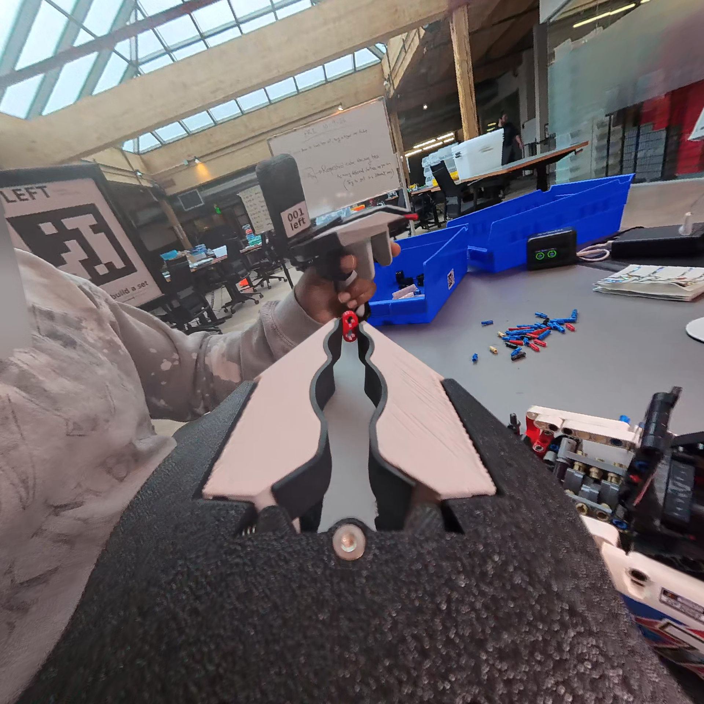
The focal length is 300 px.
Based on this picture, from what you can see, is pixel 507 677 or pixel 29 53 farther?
pixel 29 53

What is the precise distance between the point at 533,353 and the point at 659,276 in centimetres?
22.1

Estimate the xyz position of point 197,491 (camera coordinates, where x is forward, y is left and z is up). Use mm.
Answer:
(63, 33, -30)

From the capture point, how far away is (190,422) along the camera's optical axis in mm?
478

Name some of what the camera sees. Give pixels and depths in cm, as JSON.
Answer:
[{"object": "small red connector", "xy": [348, 325], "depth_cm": 13.9}]

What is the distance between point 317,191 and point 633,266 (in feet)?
7.621

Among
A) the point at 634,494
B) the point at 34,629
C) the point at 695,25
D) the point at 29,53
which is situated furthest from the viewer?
the point at 29,53

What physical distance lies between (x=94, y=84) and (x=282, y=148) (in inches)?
210.19

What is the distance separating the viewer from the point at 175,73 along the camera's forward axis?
428.6 cm

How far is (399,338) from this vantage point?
48.3 centimetres

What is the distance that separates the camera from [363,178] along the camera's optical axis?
7.615 ft

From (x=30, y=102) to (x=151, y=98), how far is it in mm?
1997

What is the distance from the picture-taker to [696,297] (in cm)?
33.7

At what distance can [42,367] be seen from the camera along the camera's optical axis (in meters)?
0.236

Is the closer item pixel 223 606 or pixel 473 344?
pixel 223 606

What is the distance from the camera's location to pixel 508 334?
0.387m

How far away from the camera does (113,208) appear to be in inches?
25.67

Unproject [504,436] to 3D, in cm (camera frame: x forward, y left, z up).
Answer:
(7.6, -3.9, -2.2)
